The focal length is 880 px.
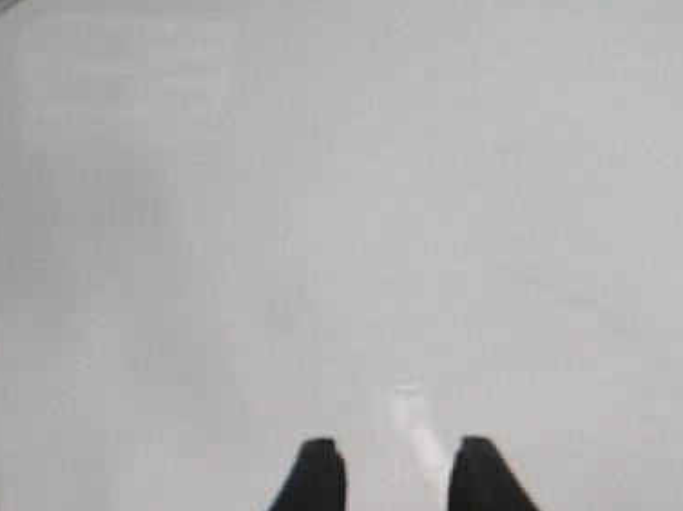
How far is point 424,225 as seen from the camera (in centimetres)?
38.9

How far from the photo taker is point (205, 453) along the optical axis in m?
0.382

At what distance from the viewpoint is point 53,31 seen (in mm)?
665

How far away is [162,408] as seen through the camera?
40.9 cm

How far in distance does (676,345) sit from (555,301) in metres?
0.051

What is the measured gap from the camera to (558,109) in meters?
0.383

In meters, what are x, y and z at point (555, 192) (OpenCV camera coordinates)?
(0.088, -0.026, 0.361)

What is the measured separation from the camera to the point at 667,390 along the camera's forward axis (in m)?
0.293

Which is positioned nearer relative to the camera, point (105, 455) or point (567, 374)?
point (567, 374)

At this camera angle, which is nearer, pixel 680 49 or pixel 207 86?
pixel 680 49

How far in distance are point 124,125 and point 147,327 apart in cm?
16.3

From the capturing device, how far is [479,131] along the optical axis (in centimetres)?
40.1

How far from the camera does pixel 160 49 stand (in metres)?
0.582

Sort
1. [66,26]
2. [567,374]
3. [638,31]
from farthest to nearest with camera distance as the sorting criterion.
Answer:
[66,26]
[638,31]
[567,374]

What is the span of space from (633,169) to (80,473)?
0.276 m

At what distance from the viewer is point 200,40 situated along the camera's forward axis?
56.5 centimetres

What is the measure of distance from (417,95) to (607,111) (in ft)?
0.337

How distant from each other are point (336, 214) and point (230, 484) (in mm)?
133

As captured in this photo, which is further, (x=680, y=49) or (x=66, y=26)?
(x=66, y=26)

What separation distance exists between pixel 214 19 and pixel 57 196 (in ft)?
0.483

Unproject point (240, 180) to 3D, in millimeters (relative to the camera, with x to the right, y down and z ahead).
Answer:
(-53, -40, 472)

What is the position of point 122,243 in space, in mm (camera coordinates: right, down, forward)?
(-118, -6, 491)

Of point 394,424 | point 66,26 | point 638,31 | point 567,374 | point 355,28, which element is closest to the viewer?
point 567,374
